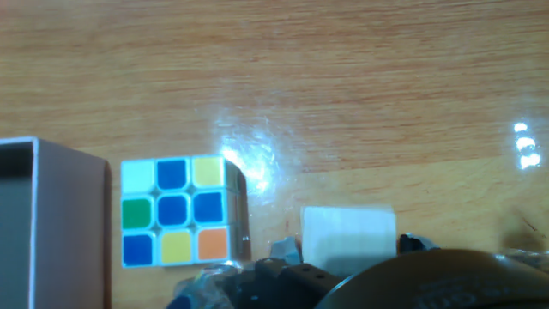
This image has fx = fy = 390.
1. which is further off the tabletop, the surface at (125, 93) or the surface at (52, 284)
The surface at (52, 284)
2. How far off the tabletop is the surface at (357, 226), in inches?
2.3 inches
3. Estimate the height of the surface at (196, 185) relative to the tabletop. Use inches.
2.2 inches
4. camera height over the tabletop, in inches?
10.1 inches
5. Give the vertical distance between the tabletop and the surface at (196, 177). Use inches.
2.2 inches
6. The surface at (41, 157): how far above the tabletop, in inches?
2.7 inches
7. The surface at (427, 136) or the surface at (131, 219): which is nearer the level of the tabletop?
The surface at (427, 136)
